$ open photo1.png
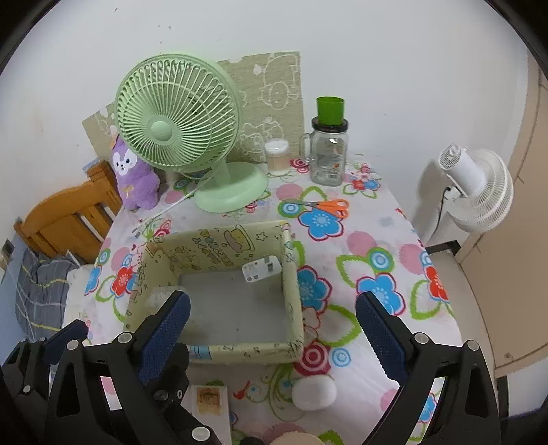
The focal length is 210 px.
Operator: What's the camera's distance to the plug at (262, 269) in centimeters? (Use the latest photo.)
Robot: The plug at (262, 269) sits about 25.7 centimetres away.
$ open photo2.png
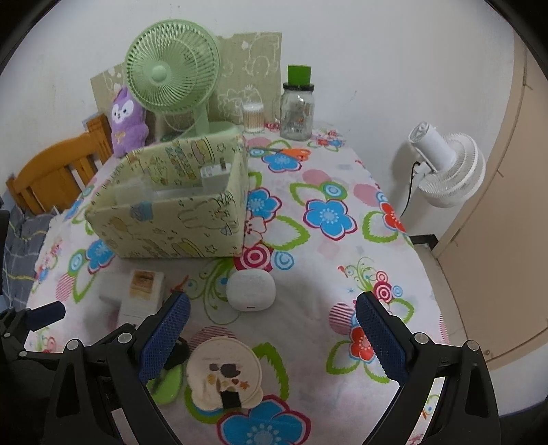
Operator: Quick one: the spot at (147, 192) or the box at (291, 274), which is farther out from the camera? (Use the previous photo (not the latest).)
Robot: The spot at (147, 192) is further away.
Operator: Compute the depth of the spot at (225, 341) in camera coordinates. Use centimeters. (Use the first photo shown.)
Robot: Depth: 25.3 centimetres.
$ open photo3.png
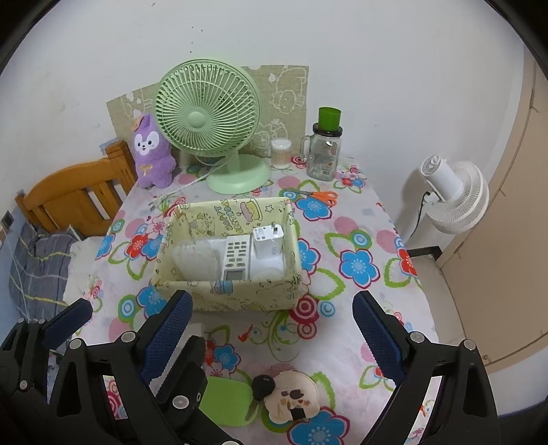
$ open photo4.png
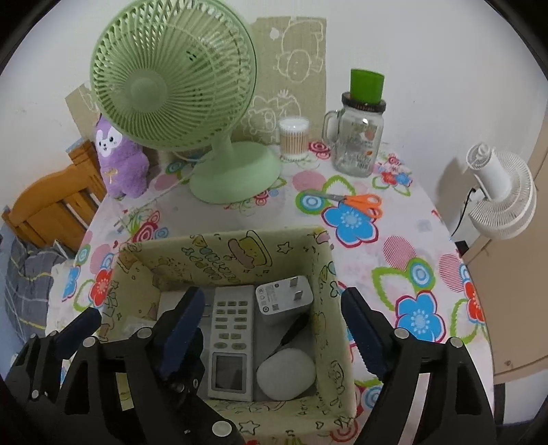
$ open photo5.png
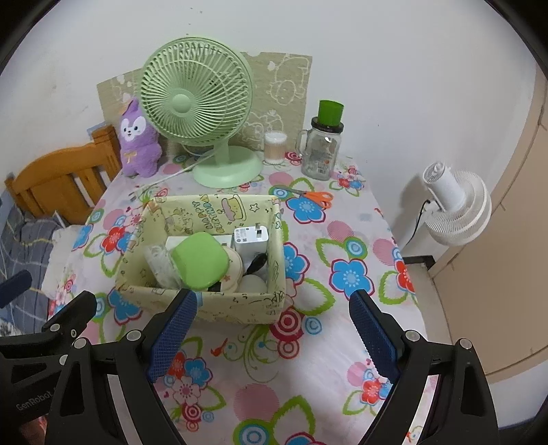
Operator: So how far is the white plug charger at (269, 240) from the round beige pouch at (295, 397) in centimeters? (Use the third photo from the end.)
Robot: Somewhere around 24.1 centimetres.
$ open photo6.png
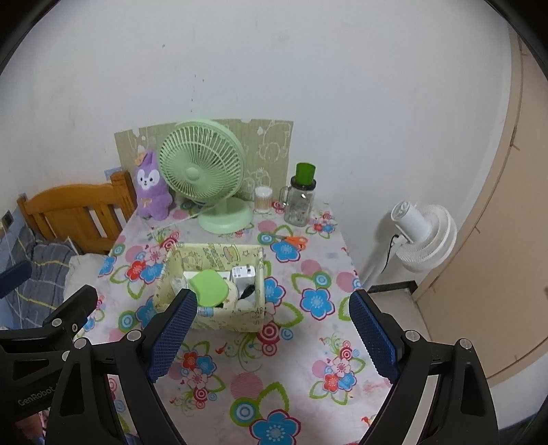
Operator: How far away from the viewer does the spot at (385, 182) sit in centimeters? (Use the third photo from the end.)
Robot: It's about 33.8 centimetres away.
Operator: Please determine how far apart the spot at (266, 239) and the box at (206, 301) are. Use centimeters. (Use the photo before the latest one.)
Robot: Approximately 12.8 centimetres.
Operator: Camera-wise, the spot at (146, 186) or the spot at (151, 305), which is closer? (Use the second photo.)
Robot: The nearer one is the spot at (151, 305).
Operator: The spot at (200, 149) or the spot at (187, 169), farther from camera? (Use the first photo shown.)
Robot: The spot at (187, 169), I'd say.
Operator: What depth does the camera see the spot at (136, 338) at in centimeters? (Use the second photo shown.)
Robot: Looks like 6.5 centimetres.
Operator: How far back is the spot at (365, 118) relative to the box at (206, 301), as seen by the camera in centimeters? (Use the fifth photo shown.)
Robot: Depth difference is 29.9 centimetres.
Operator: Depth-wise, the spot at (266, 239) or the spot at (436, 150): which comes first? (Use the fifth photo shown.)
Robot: the spot at (266, 239)
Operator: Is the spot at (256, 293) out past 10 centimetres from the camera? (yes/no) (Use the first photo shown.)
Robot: Yes
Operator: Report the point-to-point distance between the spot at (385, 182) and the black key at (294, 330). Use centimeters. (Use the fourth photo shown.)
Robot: That's roughly 30.2 centimetres.
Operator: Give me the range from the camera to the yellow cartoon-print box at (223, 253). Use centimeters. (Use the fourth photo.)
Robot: Close to 18.5 centimetres.
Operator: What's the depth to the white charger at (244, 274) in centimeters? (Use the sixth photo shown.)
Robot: That's 42.3 centimetres.
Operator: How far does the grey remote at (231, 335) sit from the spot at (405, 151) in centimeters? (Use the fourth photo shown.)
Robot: Roughly 58.7 centimetres in a straight line.
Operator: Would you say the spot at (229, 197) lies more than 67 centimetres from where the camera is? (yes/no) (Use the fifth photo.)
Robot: No
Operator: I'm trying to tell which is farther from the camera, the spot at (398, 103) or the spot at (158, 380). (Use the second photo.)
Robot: I'd go with the spot at (398, 103).
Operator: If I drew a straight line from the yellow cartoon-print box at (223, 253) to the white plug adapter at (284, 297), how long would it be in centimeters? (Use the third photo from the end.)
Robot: Just about 6.6 centimetres.
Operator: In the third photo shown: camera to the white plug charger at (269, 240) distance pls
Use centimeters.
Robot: Maybe 33.3 centimetres.
